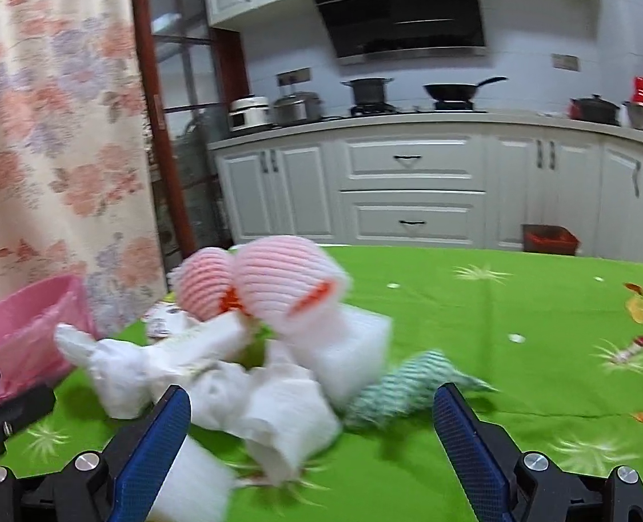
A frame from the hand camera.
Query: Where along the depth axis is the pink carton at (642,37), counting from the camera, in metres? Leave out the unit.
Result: not in the image
